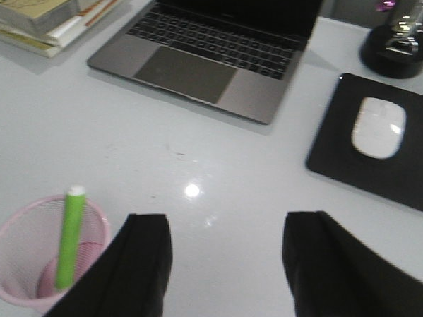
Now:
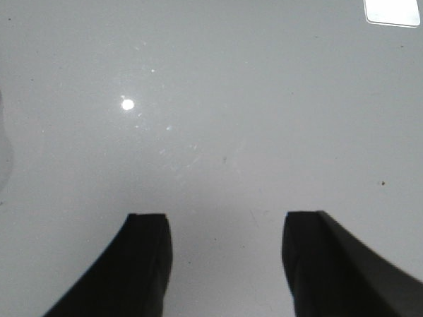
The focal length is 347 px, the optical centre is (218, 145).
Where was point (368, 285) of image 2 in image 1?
on the gripper
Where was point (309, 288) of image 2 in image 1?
on the gripper
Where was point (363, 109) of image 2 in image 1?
out of view
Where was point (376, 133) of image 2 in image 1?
out of view
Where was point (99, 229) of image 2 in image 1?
out of view
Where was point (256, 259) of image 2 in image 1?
out of view
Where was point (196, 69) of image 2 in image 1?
hidden
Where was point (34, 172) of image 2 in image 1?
out of view
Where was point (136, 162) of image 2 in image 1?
out of view
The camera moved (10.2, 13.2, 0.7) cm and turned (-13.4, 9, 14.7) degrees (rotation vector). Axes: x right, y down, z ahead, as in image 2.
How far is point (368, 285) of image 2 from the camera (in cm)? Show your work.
Match in image 1: it moves with the camera, so can't triangulate
Depth: about 7.5 cm
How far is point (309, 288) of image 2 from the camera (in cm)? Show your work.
Match in image 1: it moves with the camera, so can't triangulate
Depth: about 8.3 cm
